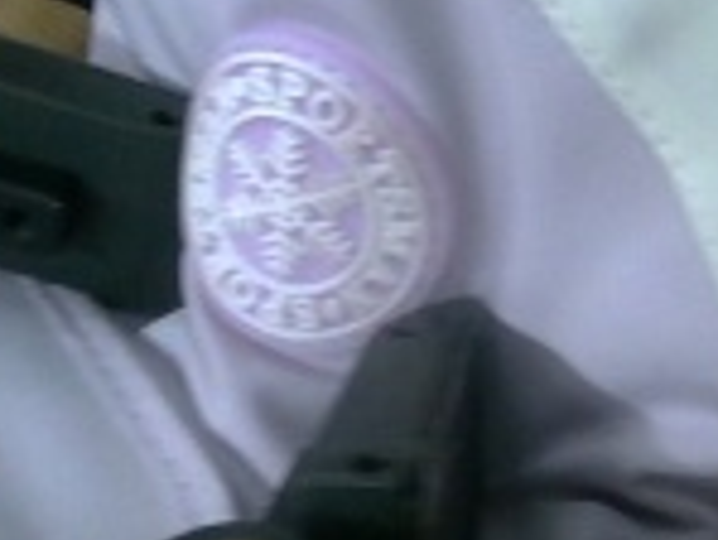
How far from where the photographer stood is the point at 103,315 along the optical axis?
11.5 cm

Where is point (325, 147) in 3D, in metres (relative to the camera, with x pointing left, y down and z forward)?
(0.002, -0.010, 0.092)

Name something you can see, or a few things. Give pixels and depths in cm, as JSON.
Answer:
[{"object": "glove", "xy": [701, 79], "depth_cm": 7.8}]

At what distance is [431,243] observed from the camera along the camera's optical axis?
0.095 metres

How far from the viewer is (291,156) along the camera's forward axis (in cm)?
9.3

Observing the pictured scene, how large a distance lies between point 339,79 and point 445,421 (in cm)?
3.0

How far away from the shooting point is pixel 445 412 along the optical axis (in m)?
0.079

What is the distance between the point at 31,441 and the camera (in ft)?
0.367

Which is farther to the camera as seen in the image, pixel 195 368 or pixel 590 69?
pixel 195 368

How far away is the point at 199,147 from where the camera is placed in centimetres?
9.6

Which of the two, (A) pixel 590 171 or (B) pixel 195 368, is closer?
(A) pixel 590 171

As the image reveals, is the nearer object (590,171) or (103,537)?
(590,171)

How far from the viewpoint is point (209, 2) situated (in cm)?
10.1

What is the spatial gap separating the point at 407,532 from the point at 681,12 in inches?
1.71

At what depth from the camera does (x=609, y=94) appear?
8.2cm

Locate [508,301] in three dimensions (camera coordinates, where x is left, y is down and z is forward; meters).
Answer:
(-0.014, 0.003, 0.094)

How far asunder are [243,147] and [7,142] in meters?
0.020
